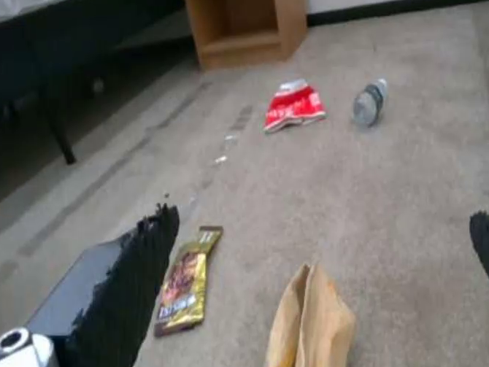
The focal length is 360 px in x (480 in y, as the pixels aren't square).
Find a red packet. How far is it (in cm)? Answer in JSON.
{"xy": [295, 106], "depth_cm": 96.2}
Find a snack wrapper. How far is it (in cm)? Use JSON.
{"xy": [183, 292], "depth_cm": 57.6}
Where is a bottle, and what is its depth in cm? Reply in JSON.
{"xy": [368, 104], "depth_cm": 84.6}
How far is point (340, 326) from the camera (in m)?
0.416
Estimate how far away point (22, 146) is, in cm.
130.4
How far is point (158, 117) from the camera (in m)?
1.224
